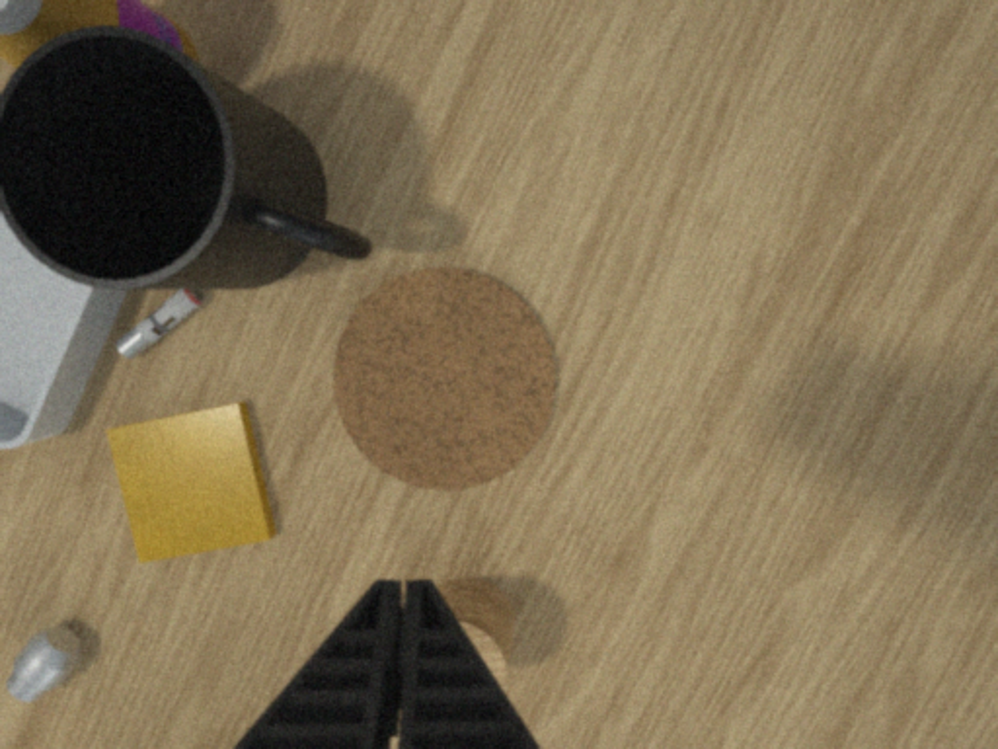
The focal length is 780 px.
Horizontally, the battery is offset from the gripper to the left.
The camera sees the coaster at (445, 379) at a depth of 35cm.
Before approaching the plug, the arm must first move 19cm left and 21cm down.
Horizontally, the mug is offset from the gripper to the left.
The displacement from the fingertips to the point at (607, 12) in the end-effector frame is 7cm right, 5cm up and 28cm forward.
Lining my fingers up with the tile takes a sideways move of 12cm left.
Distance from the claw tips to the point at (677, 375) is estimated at 25cm.
